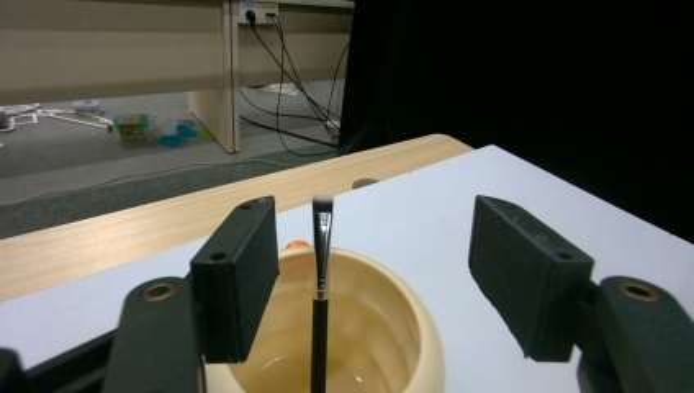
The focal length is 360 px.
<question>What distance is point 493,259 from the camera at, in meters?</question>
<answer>0.089 m</answer>
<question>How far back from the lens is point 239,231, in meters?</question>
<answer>0.084 m</answer>
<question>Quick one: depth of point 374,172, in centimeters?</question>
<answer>48.5 cm</answer>
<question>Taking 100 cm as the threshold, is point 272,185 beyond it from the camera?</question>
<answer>no</answer>
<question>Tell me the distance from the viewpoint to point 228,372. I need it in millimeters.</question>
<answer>106 mm</answer>
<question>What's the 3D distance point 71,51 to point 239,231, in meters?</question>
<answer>1.493 m</answer>
